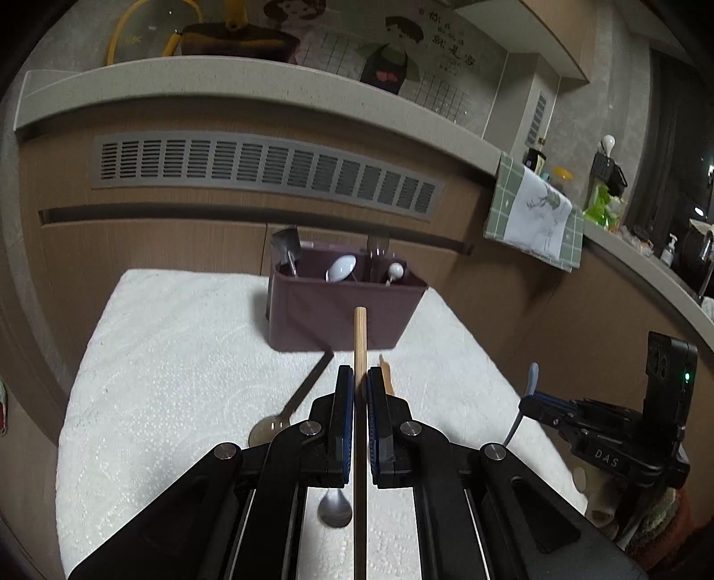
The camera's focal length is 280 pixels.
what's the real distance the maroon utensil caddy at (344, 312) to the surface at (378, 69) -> 36.4in
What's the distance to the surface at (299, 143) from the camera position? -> 13.2in
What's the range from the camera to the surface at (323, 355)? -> 13.2in
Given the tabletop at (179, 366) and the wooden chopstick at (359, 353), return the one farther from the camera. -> the tabletop
